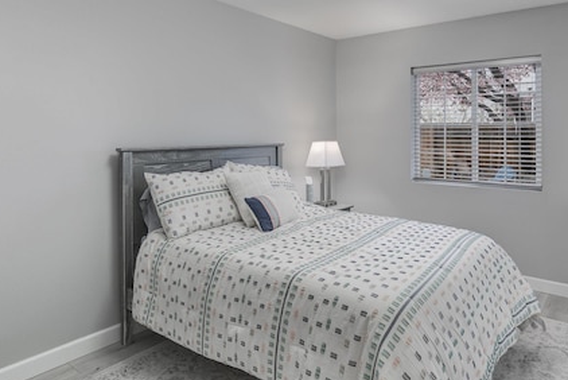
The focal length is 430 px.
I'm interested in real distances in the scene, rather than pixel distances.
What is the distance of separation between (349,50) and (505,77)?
5.38ft

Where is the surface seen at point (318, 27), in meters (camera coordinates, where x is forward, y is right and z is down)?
(4.13, 0.35, -1.61)

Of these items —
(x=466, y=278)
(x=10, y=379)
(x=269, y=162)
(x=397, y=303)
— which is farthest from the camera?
(x=269, y=162)

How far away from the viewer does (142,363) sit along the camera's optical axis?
8.81 ft

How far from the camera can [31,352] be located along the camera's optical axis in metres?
2.61

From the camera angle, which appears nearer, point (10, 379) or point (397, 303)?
point (397, 303)

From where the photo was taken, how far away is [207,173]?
9.94ft

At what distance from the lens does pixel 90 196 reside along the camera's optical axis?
2768 mm

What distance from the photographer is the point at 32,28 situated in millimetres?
2439

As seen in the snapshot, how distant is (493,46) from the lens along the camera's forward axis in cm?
358

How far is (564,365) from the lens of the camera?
244 centimetres

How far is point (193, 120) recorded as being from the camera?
3298 mm

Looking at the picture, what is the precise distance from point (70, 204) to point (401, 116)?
3040mm

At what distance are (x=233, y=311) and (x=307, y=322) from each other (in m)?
0.45

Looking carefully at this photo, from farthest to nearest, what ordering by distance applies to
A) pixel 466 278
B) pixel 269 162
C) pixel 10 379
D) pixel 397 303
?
pixel 269 162, pixel 10 379, pixel 466 278, pixel 397 303

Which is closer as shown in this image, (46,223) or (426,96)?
(46,223)

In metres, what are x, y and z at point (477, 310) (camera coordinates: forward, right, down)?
(1.99, 0.90, 0.56)

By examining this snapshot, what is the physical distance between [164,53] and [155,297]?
1.67 meters

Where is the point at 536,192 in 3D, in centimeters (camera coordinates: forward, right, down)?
(352, 216, 2)

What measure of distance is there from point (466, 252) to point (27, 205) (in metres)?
2.43

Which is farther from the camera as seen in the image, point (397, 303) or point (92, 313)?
point (92, 313)

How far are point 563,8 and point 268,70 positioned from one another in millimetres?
2510

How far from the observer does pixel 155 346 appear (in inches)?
114
